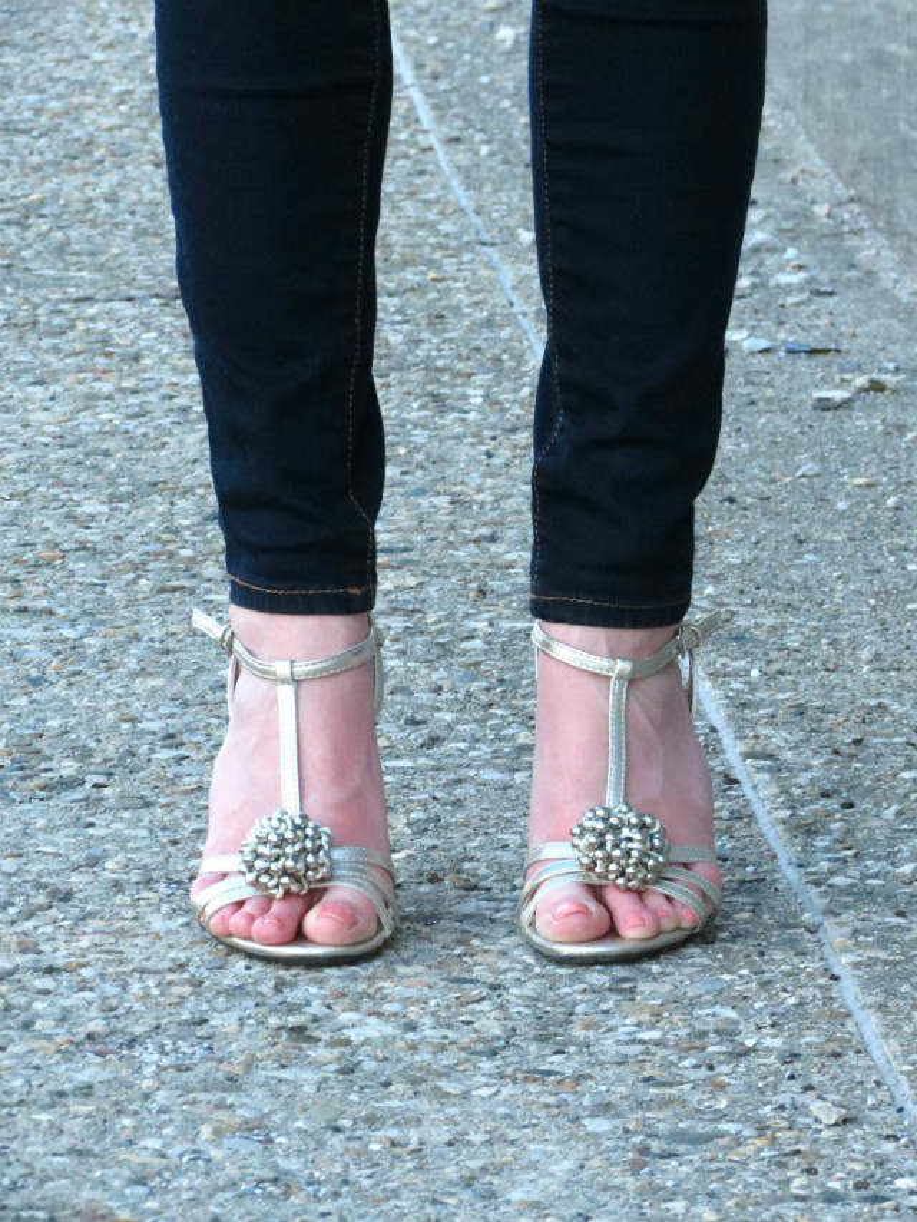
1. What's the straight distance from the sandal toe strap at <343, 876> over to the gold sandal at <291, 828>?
The actual distance between the sandal toe strap at <343, 876> and the gold sandal at <291, 828> is close to 0.1ft.
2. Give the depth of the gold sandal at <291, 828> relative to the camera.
The camera is separated from the gold sandal at <291, 828> by 4.2ft.
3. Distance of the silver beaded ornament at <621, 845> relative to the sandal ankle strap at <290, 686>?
The vector from the sandal ankle strap at <290, 686> to the silver beaded ornament at <621, 845> has a length of 0.5ft.
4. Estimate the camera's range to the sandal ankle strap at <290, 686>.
Looking through the camera, the sandal ankle strap at <290, 686> is about 4.3ft away.
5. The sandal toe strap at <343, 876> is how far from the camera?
The image puts the sandal toe strap at <343, 876> at a depth of 4.2ft.
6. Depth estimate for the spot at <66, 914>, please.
The z-distance from the camera to the spot at <66, 914> is 4.3ft.
